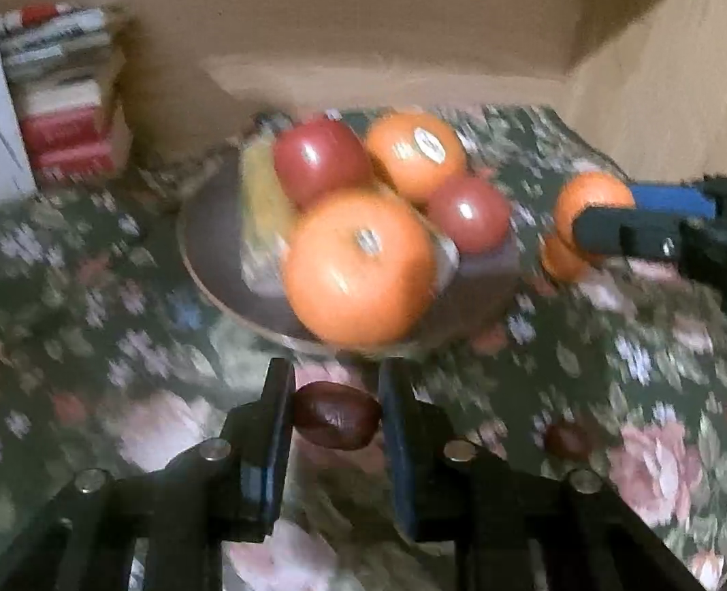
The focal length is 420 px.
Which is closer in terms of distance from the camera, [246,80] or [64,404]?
[64,404]

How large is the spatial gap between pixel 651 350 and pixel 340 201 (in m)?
0.198

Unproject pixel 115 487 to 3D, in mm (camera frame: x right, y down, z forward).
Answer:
(-48, 39, 66)

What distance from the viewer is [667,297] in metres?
0.236

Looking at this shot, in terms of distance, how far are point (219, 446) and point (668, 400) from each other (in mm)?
223

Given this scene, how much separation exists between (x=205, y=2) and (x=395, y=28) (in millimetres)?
183

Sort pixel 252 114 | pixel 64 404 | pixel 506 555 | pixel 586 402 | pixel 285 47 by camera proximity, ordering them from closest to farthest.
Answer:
pixel 506 555
pixel 64 404
pixel 586 402
pixel 285 47
pixel 252 114

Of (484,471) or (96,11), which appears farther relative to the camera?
(96,11)

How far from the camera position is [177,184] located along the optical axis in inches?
10.47

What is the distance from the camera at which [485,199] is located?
0.214 metres

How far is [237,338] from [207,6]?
283 millimetres

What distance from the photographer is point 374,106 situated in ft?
1.318

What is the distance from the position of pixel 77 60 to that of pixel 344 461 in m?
0.272

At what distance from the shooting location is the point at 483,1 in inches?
13.65

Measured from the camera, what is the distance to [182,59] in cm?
29.6

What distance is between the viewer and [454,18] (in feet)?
1.163

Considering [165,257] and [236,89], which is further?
[236,89]

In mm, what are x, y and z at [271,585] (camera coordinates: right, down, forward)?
(-28, 96, 111)

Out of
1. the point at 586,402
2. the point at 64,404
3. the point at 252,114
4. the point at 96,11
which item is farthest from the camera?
the point at 252,114

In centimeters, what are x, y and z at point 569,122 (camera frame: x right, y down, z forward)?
(27.3, -21.9, 46.5)

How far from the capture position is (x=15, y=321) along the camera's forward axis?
16.5 cm

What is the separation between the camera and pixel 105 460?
131 millimetres

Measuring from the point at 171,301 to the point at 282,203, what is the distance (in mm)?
77
